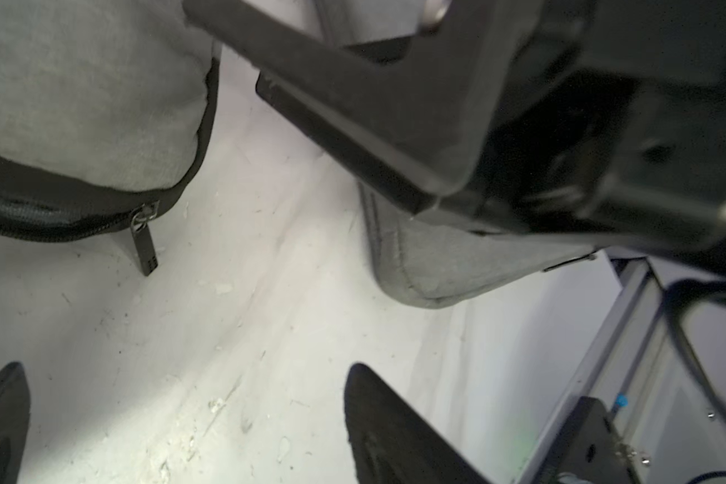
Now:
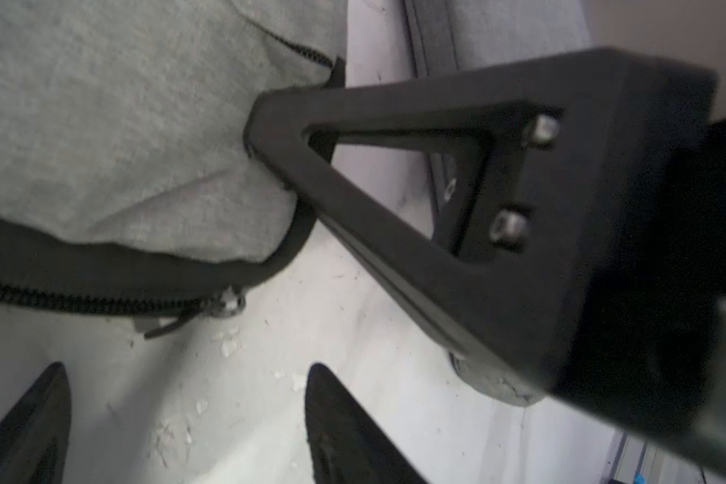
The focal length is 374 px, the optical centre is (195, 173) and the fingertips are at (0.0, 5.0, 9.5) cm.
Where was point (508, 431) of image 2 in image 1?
[446, 342]
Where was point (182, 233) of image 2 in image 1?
[117, 171]
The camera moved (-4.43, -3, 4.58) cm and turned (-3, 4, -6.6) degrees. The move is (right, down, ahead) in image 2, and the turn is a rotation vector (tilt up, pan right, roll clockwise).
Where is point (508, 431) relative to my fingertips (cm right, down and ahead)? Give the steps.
In image 1: (446, 342)
Lens distortion: small
Without the rotation = (446, 342) rotated by (3, -4, 6.6) degrees = (386, 337)
Parallax in x = 386 - 508 = -122 px
Pixels from centre = 386 - 195 = 191 px
Depth = (focal length * move right - pixels from centre * move ahead) / parallax = (374 * (-4.43) - 191 * 4.58) / (-122) = (-1656.82 - 874.78) / (-122) = -2531.6 / (-122) = 20.8 cm
Right of the camera: about 17.5 cm
Down from the camera: about 13.5 cm
Offset = (right, down, depth) - fingertips = (17.5, 13.5, 20.8) - (0.0, 5.0, 9.5) = (17.5, 8.5, 11.3) cm
Between the fingers? no
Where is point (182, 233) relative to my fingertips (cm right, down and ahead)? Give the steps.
In image 1: (117, 171)
Lens distortion: small
Without the rotation = (117, 171) rotated by (3, -4, 6.6) degrees = (91, 141)
Parallax in y = 141 - 233 = -92 px
Pixels from centre = 141 - 173 = -32 px
Depth = (focal length * move down - pixels from centre * move ahead) / parallax = (374 * (-3) - (-32) * 4.58) / (-92) = (-1122 - (-146.56)) / (-92) = -975.44 / (-92) = 10.6 cm
Right of the camera = (x - centre x) * depth / focal length = (182 - 195) * 10.6 / 374 = -0.4 cm
Down from the camera = (y - centre y) * depth / focal length = (233 - 173) * 10.6 / 374 = 1.7 cm
Offset = (right, down, depth) - fingertips = (-0.4, 1.7, 10.6) - (0.0, 5.0, 9.5) = (-0.4, -3.3, 1.1) cm
Between the fingers? no
